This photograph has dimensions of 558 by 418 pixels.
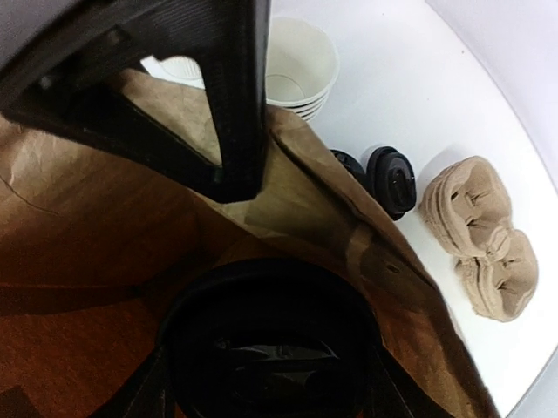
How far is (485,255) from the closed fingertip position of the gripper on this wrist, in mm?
304

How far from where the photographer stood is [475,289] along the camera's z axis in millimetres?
300

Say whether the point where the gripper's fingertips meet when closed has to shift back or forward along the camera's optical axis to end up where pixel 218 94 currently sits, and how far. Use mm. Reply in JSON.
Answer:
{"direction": "back", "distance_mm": 41}

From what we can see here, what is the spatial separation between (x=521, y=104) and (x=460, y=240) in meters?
0.368

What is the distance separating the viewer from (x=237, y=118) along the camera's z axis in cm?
6.1

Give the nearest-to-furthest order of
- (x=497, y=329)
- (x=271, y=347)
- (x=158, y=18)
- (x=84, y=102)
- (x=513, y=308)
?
(x=158, y=18) → (x=84, y=102) → (x=271, y=347) → (x=513, y=308) → (x=497, y=329)

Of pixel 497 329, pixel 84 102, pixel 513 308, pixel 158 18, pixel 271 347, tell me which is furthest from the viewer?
pixel 497 329

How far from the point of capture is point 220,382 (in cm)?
8.4

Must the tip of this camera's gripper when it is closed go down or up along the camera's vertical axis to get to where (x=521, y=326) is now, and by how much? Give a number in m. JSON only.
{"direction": "down", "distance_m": 0.154}

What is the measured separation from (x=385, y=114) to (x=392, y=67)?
0.082 metres

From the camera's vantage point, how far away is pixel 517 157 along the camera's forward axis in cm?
39.5

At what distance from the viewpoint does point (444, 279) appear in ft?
1.195

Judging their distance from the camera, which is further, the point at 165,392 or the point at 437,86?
the point at 437,86

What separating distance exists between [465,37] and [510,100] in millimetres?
143

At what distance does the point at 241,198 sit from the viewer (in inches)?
3.77

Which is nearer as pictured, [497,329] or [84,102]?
[84,102]

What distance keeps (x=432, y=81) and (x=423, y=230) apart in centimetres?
22.9

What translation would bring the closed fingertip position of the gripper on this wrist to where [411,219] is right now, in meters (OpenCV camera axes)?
(0.183, -0.039, 0.271)

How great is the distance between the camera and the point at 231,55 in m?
0.044

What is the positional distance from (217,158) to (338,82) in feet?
1.118

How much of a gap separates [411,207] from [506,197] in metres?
0.129

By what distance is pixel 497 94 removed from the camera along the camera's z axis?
1.314ft

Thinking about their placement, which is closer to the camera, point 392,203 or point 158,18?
point 158,18

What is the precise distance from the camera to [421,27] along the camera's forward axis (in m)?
0.394

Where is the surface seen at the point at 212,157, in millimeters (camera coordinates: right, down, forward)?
(-17, -15, 82)

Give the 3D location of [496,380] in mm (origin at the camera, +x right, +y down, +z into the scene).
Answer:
(391, 300, 362)

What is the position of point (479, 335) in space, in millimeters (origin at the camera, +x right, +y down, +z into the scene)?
(322, 197, 363)
